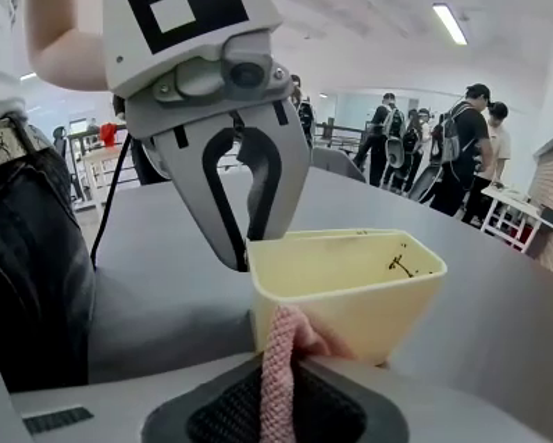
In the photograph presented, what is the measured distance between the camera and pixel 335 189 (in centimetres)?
66.3

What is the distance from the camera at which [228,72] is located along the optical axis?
9.7 centimetres

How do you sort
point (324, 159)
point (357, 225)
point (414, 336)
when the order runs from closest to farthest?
point (414, 336) → point (357, 225) → point (324, 159)

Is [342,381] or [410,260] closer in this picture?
[342,381]

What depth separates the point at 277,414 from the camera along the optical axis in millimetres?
66

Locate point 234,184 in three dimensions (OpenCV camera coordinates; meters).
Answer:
(-0.131, -0.117, 0.644)

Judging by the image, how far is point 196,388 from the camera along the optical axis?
5.5cm

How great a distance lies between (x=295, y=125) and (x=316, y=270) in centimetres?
10.0

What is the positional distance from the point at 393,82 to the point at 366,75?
707 millimetres

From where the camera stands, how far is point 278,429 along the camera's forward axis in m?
0.06

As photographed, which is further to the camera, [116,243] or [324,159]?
[324,159]

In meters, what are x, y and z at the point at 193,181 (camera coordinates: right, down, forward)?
(-0.049, -0.025, 0.121)

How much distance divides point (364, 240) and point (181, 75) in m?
0.16

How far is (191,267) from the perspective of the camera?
10.44 inches

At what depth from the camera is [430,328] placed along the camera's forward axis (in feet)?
0.59

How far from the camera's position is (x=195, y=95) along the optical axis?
0.10 m

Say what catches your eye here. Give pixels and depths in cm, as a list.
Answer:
- box (350, 290): 11.1 cm
- pink knitted cloth (274, 415): 6.6 cm

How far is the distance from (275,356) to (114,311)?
20.9 centimetres
